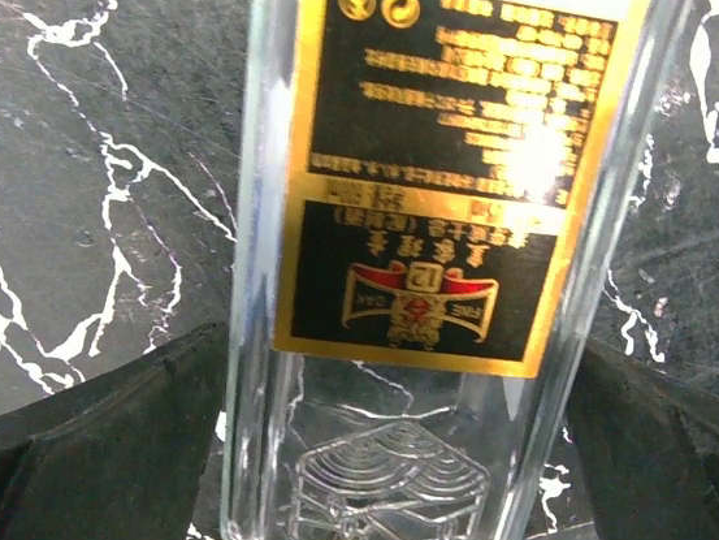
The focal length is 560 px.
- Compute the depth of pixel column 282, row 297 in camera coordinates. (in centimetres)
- ~8.8 centimetres.
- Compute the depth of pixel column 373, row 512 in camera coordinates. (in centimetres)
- ~11.1 centimetres.
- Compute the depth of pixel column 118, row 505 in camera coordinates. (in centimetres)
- ~9.7 centimetres.
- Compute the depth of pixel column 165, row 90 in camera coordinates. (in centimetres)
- ~13.8 centimetres.
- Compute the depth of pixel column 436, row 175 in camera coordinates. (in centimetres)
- ~8.0 centimetres.
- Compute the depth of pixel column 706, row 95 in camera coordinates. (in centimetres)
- ~13.7 centimetres.
